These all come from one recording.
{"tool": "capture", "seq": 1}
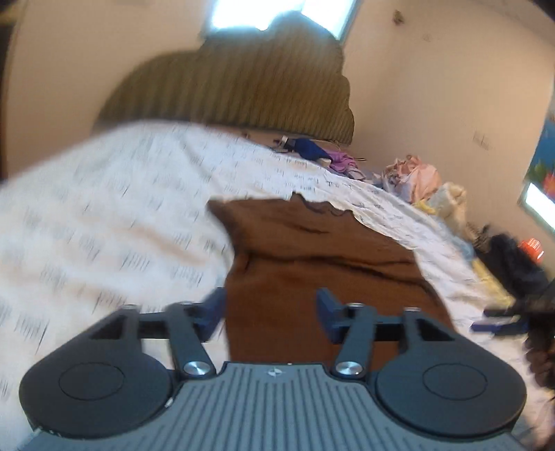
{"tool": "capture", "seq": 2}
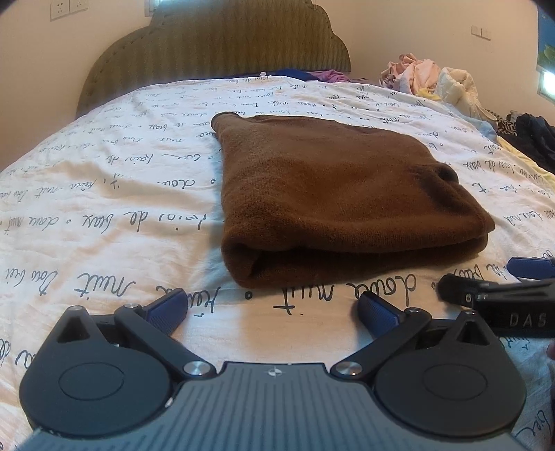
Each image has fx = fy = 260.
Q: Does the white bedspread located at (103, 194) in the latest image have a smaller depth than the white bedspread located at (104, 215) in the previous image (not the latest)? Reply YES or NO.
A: YES
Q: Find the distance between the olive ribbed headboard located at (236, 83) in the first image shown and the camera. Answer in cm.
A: ~107.2 centimeters
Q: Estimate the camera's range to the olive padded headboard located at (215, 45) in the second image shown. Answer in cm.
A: ~99.0 centimeters
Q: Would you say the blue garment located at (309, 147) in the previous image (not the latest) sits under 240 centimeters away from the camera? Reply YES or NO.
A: YES
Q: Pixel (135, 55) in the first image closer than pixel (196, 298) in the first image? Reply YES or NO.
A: NO
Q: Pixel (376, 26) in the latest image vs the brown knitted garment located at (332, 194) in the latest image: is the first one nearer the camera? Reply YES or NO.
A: NO
